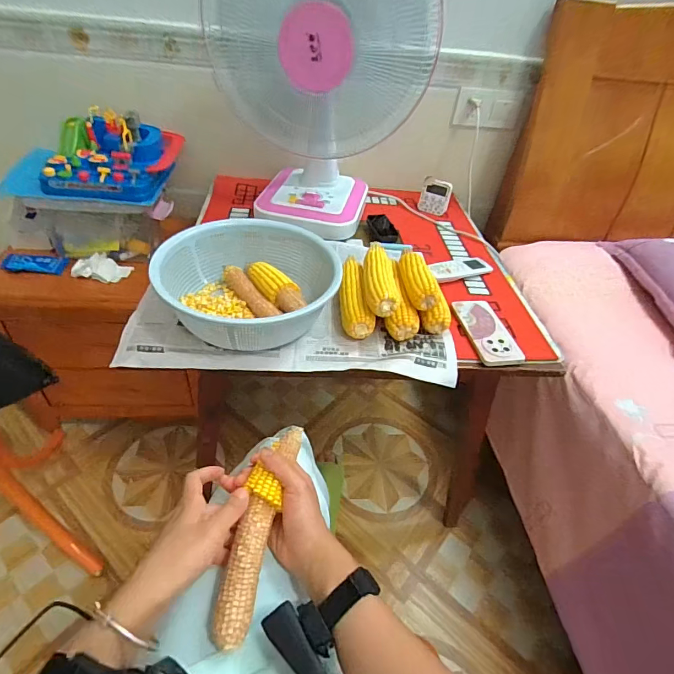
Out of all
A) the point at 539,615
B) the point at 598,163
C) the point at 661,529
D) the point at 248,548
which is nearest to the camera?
the point at 248,548

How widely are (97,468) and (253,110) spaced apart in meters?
1.027

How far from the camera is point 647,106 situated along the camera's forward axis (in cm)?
102.6

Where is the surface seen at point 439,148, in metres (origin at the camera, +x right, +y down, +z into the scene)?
(0.296, -0.542, 1.189)

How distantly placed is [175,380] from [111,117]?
2.344 ft

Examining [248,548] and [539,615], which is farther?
[539,615]

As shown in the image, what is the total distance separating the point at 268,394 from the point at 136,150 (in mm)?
779

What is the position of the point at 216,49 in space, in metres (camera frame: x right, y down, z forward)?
(-0.229, -0.545, 0.782)

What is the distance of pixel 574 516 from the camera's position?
31.55 inches

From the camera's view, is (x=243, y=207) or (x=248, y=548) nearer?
(x=248, y=548)

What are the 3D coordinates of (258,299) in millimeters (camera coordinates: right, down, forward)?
(-131, -62, 687)

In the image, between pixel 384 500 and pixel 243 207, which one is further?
pixel 384 500

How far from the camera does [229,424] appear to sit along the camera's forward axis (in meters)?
1.253

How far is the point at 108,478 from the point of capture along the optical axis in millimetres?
1134

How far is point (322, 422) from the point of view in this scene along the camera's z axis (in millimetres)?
1354

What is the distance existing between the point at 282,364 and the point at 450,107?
0.893 meters

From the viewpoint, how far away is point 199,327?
25.76 inches

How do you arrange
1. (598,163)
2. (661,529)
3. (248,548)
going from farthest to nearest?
(598,163)
(661,529)
(248,548)

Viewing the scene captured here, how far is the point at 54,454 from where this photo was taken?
119.5 cm

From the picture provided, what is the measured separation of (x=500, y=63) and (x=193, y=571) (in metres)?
1.230

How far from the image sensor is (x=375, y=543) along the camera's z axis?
1059mm

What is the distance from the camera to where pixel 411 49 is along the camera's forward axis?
782 millimetres

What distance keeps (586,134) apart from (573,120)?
0.171 ft
